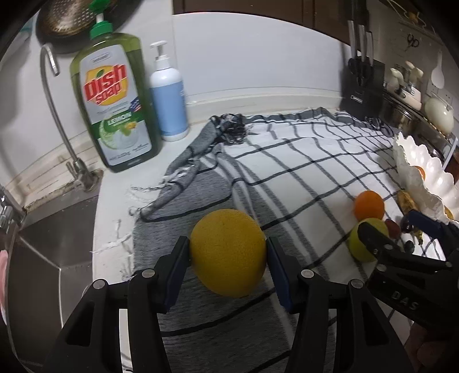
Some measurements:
Question: Can you estimate how wide the yellow fruit @ <227, 241> actually is? Tell me briefly.
Answer: It's about 4.6cm across.

Question: Which is farther from the spot the photo was taken from, the dish soap bottle @ <107, 73> or the yellow fruit @ <227, 241>? Tell me briefly.
Answer: The dish soap bottle lies farther out.

